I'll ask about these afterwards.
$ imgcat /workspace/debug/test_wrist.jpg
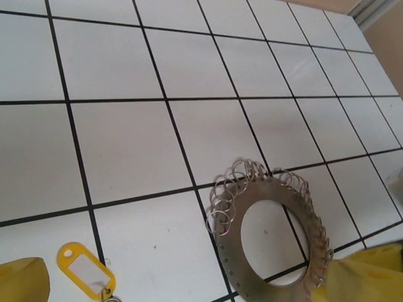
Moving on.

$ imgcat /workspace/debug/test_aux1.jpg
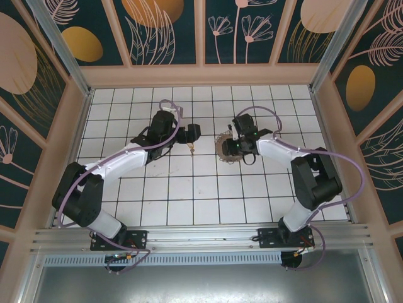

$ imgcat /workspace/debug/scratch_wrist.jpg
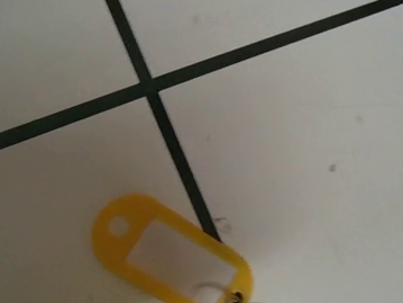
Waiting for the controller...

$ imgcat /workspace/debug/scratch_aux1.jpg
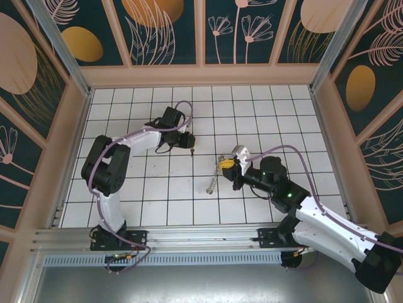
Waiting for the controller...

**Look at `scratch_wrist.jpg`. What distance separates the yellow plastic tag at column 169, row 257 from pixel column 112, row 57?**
5.7 centimetres

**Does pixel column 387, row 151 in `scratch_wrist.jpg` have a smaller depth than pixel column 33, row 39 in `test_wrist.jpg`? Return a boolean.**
true

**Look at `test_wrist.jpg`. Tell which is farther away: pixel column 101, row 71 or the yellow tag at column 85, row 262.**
pixel column 101, row 71

